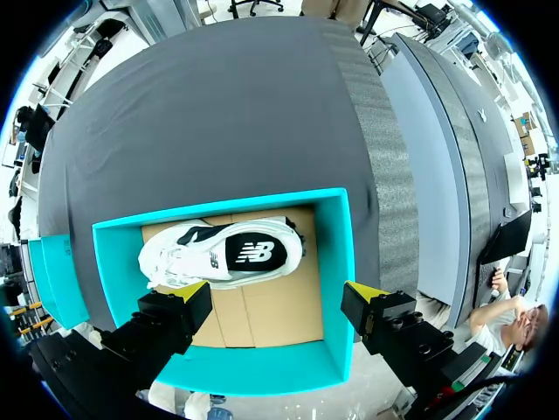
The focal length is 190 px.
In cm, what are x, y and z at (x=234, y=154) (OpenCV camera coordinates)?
(-8.2, -11.3, 32.8)

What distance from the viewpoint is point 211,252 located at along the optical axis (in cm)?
22.1

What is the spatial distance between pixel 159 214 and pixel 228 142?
0.674 ft

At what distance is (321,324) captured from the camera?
0.321 metres

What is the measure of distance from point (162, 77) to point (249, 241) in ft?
1.645

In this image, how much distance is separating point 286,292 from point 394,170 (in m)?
0.340

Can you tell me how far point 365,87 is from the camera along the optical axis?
1.126 feet

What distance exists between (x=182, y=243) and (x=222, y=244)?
6.8 cm

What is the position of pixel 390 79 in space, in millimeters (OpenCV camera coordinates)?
(537, -643, 575)

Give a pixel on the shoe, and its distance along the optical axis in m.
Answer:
(224,256), 0.218 m

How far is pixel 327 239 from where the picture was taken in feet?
0.855

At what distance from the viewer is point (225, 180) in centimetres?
32.6

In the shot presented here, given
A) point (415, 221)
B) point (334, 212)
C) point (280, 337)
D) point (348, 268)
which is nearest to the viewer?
point (348, 268)

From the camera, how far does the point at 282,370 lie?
0.792ft

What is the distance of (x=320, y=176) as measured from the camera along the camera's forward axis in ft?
1.090

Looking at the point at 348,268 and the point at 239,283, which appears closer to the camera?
the point at 348,268

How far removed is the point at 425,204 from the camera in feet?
1.923

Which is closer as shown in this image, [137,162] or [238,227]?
[238,227]
